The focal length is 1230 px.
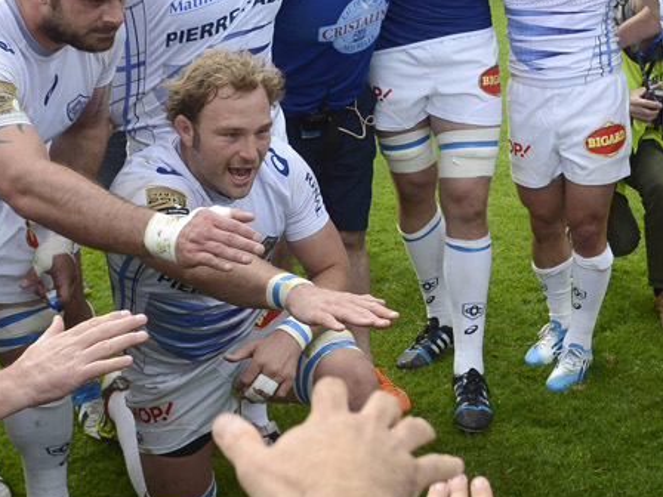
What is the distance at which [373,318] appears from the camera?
3.42 meters

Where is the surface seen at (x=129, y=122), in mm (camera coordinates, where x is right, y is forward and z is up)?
(-819, 5325, 528)

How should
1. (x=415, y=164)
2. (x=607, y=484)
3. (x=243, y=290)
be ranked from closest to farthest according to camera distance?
(x=243, y=290) < (x=607, y=484) < (x=415, y=164)

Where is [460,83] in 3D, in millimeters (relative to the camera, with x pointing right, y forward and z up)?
(618, 5831, 789)

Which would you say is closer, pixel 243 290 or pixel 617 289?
pixel 243 290

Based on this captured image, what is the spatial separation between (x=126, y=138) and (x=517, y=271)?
262 centimetres

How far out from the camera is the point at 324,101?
5711 millimetres

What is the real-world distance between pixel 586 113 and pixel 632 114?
2.31ft

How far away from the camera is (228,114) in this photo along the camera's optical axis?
4306 mm

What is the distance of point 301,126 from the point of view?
5696mm

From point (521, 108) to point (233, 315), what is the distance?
6.30 feet

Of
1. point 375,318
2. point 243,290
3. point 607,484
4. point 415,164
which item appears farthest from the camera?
point 415,164

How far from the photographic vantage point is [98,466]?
18.6ft

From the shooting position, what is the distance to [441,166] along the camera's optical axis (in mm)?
5998

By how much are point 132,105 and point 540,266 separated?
2.15 meters

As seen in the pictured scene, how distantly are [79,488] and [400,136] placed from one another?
2132mm

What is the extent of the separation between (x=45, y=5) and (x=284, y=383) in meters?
1.52

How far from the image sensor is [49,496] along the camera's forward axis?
5.00 metres

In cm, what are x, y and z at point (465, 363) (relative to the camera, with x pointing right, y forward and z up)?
(64, 582, -54)

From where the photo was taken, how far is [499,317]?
677cm

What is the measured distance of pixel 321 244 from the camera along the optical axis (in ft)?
15.3

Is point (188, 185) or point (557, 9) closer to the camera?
point (188, 185)

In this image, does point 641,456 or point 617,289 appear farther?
point 617,289
